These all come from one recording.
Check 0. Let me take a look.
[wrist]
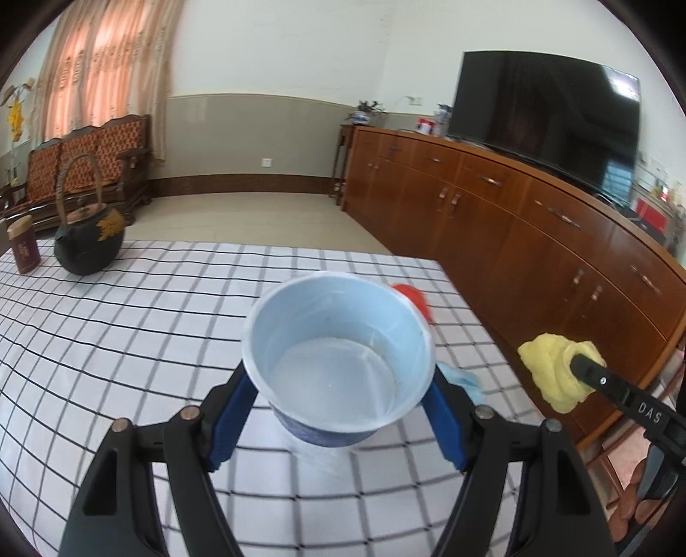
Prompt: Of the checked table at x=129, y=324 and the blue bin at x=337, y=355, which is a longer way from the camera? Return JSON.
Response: {"estimate": "checked table"}

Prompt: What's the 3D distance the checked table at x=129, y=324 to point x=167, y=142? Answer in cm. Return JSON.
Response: {"estimate_cm": 243.6}

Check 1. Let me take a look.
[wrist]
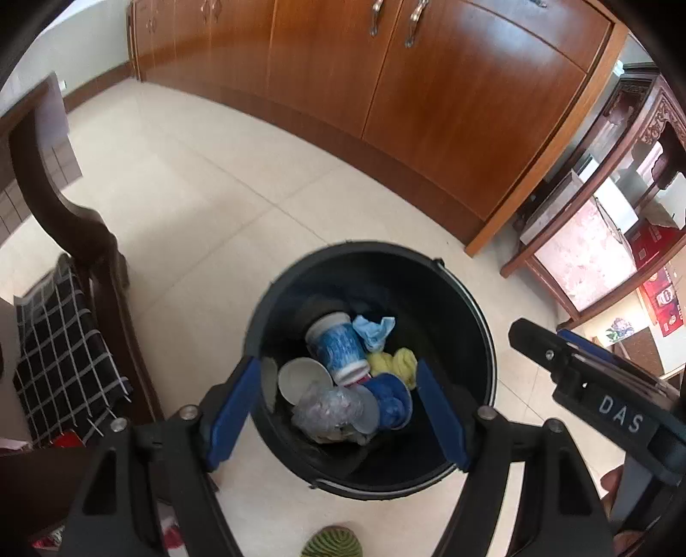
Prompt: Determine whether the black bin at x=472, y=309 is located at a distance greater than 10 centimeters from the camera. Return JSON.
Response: {"estimate": true}

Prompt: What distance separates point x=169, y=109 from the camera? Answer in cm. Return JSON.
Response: {"estimate_cm": 80.4}

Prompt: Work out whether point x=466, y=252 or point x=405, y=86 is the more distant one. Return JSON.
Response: {"estimate": "point x=466, y=252"}

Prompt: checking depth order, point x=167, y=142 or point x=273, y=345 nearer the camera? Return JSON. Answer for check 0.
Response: {"estimate": "point x=273, y=345"}

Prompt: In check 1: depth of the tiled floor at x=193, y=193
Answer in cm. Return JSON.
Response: {"estimate_cm": 57.7}

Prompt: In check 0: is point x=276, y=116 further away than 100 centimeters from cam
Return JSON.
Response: {"estimate": true}

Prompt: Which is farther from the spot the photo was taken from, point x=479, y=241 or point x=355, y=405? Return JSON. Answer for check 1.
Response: {"estimate": "point x=479, y=241"}

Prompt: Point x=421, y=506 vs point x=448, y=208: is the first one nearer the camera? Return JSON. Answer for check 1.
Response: {"estimate": true}

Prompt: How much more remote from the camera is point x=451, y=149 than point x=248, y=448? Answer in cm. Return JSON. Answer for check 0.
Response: {"estimate_cm": 89.0}

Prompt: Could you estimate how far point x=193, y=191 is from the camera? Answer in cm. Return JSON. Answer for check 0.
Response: {"estimate_cm": 212.0}

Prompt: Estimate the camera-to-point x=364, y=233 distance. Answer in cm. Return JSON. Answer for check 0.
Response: {"estimate_cm": 186.5}

